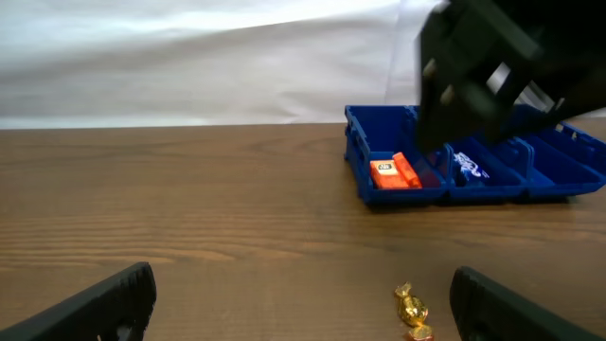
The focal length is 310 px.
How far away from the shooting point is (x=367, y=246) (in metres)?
0.337

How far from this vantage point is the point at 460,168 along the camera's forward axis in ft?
1.327

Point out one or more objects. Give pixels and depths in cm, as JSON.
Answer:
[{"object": "orange candy box", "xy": [393, 170], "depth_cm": 40.3}]

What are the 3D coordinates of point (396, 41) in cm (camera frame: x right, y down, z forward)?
(17.5, -22.7, 53.4)

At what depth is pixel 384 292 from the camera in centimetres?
28.6

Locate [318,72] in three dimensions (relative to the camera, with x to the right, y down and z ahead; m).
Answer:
(0.041, -0.181, 0.562)

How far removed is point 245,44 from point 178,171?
0.256 metres

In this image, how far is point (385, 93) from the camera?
582mm

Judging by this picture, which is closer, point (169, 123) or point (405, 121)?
point (405, 121)

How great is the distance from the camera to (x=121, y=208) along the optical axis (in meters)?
0.394

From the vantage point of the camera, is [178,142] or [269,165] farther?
[178,142]

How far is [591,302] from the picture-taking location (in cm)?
27.6

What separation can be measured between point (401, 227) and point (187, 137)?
1.344 ft

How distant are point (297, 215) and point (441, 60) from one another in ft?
0.844

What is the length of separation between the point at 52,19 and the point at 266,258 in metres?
0.571

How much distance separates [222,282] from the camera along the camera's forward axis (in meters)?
0.296

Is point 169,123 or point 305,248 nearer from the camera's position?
point 305,248

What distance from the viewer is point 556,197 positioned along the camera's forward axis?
1.304 feet
